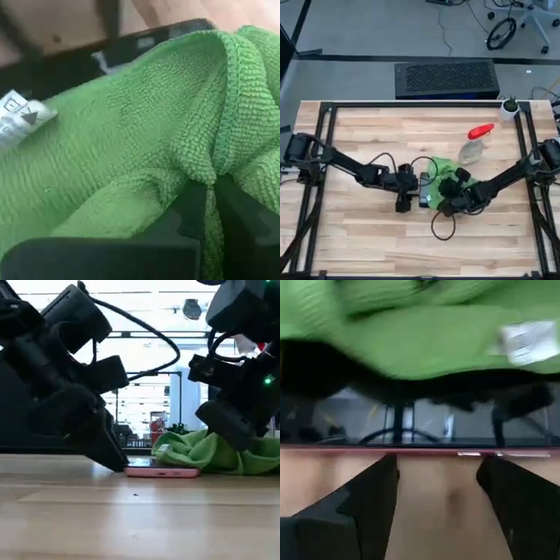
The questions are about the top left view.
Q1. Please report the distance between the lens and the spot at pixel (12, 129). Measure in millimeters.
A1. 110mm

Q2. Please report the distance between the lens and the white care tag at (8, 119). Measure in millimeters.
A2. 109mm

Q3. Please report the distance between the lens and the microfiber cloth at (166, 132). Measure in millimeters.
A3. 105mm

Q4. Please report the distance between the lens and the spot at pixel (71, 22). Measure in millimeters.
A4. 144mm

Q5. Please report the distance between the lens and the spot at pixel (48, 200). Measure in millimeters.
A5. 106mm

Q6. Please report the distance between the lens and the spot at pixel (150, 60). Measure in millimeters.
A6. 113mm

